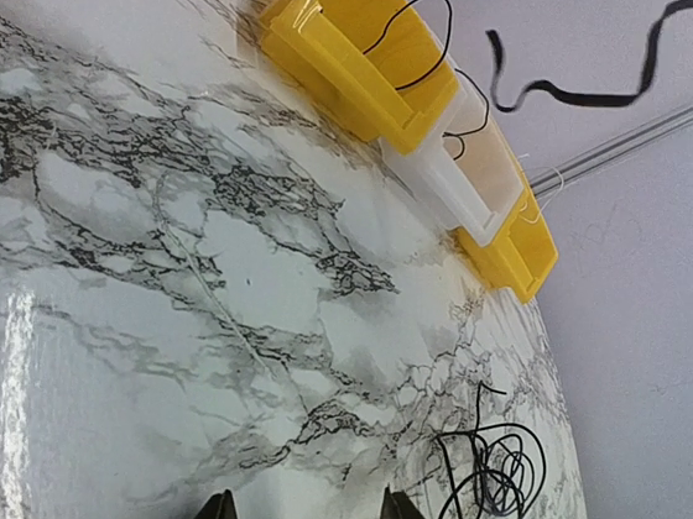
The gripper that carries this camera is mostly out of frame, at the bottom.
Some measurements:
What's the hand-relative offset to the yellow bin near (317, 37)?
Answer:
Right: 0.2 inches, up: 5.2 inches, forward: 6.8 inches.
